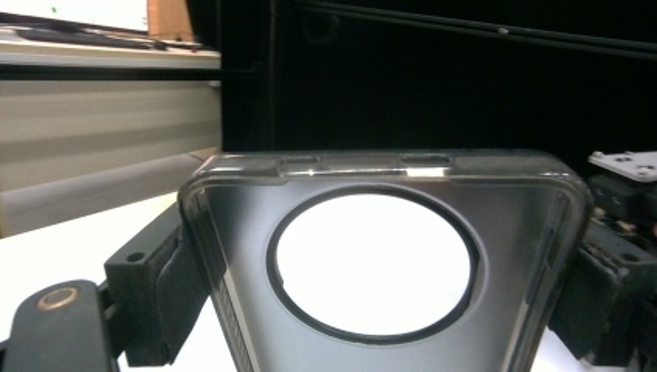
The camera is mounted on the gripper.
Say which is nearer to the lens: the spot at (51, 208) or the spot at (385, 48).
spot at (385, 48)
Say which is nearer to the lens: the spot at (447, 19) or the spot at (45, 22).
spot at (447, 19)
Say which is nearer to the lens: the spot at (555, 19) or the spot at (118, 292).
spot at (118, 292)
Say the depth of the spot at (609, 99). Give it in m. Leave out the unit.
0.867
Estimate the real-world distance between the spot at (45, 22) and the spot at (51, 208). Give it in m. Leave out the unit.
0.811
Work out how far the spot at (555, 19) is from the spot at (609, 99). Give it in m. Leave out the unit.
0.258
